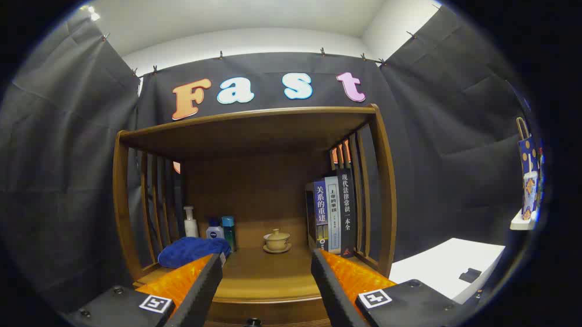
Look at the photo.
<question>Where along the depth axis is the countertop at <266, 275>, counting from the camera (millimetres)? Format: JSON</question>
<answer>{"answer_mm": 394}</answer>
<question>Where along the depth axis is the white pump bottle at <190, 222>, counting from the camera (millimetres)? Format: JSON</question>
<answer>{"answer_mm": 575}</answer>
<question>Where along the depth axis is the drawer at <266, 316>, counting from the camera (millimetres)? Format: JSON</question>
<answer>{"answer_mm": 258}</answer>
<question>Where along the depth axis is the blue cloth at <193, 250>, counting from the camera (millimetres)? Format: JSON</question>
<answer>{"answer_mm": 423}</answer>
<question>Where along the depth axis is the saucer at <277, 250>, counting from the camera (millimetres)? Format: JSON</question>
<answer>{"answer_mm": 550}</answer>
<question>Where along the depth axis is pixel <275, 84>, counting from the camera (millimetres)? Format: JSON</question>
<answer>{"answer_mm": 1305}</answer>
